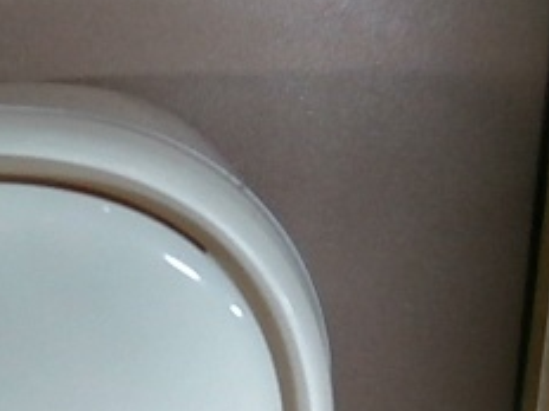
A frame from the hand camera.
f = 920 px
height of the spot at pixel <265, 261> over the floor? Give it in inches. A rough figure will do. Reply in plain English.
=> It's 5 in up.
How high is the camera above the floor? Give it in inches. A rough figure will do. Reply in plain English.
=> The camera is at 11 in.
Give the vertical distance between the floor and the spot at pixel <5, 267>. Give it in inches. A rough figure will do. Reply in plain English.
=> It's 6 in up.
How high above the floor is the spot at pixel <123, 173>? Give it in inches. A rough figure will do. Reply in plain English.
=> It's 5 in up.
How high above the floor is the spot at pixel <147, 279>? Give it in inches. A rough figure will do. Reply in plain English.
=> It's 6 in up.
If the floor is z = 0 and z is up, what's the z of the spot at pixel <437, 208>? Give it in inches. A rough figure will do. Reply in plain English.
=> It's 0 in up.
